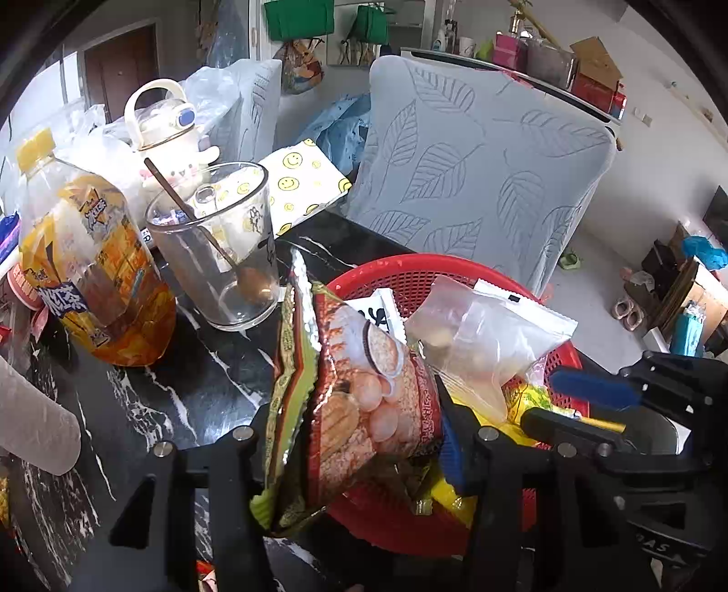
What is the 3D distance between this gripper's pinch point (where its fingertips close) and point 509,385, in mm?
79

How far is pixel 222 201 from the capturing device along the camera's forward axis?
180 mm

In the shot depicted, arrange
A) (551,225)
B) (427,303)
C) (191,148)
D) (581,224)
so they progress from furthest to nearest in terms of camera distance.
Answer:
1. (581,224)
2. (551,225)
3. (191,148)
4. (427,303)

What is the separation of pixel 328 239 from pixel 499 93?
1.336 feet

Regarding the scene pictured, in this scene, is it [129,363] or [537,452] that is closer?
[537,452]

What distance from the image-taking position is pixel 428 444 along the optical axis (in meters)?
0.077

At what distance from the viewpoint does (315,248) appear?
0.274 m

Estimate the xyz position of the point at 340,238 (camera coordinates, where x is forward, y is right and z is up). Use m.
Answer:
(0.288, -0.024, 0.074)

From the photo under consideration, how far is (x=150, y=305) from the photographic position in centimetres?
16.1

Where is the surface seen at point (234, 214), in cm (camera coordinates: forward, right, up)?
(13.2, -6.8, 5.0)

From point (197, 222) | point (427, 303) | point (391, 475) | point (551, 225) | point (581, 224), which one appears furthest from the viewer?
point (581, 224)

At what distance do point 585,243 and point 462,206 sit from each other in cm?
211.2

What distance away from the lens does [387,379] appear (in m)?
0.074

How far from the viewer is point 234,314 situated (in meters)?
0.189

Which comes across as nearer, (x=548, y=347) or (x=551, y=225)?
(x=548, y=347)

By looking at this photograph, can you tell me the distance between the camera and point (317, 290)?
0.082 m

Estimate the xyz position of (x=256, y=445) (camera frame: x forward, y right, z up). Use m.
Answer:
(0.069, -0.030, -0.039)

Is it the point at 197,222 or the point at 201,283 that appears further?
the point at 201,283

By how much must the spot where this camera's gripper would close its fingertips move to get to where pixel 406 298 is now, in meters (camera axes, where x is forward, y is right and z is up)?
(0.058, 0.030, 0.041)

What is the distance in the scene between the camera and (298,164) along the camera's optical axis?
10.87 inches

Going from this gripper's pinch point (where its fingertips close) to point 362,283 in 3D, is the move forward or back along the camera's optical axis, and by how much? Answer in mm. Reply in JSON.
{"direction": "forward", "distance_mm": 42}

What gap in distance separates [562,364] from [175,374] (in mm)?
266

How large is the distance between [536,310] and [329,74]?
2059 millimetres

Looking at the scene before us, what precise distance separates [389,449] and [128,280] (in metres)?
0.182

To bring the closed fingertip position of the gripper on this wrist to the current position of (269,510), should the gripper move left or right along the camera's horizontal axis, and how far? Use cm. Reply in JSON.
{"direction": "left", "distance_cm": 2.1}

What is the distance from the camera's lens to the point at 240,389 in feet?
0.584

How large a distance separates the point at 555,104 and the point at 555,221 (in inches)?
8.48
